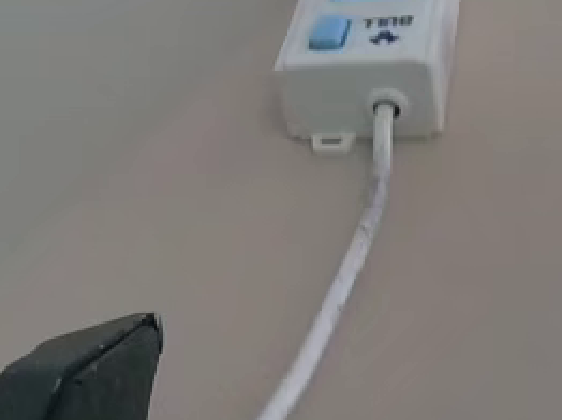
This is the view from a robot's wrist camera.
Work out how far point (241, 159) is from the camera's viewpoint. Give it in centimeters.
Roughly 32.0 centimeters.
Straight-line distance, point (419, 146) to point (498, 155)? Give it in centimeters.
2.8 centimeters
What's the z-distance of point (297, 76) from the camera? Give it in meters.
It's 0.285 meters away.
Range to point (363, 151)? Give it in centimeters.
30.1 centimeters.
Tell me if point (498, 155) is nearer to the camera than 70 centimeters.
yes
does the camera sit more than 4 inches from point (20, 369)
no
